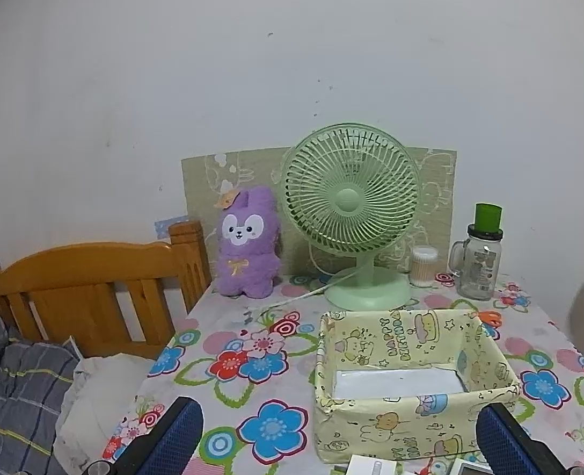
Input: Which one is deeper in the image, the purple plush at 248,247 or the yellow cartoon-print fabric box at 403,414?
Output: purple plush
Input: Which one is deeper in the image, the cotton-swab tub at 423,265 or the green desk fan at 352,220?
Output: cotton-swab tub
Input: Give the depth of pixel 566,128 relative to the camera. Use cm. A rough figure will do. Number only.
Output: 57
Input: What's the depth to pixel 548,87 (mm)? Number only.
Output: 546
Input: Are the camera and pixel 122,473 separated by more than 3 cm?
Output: yes
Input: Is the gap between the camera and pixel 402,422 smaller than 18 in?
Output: yes
